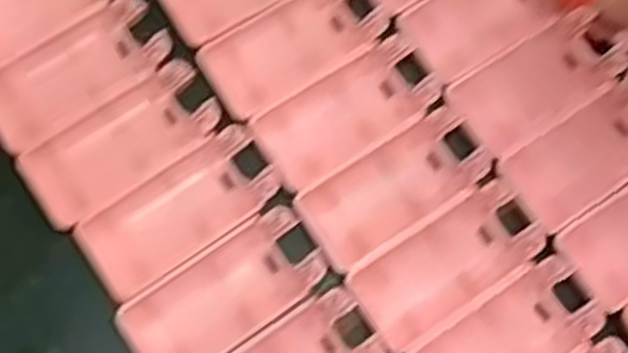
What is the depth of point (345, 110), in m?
0.43
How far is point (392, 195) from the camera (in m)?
0.42
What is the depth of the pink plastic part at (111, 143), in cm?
42.9
